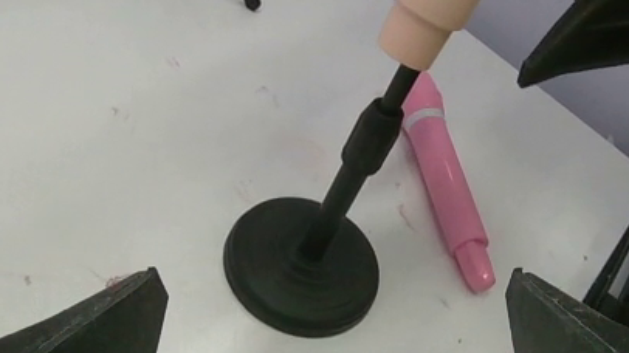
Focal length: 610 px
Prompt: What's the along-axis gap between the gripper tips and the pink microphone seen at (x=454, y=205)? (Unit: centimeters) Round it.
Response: About 24 cm

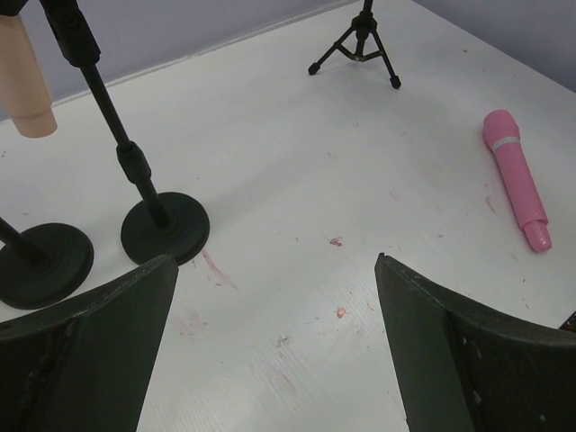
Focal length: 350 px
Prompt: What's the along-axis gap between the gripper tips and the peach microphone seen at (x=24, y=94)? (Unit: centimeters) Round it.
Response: About 12 cm

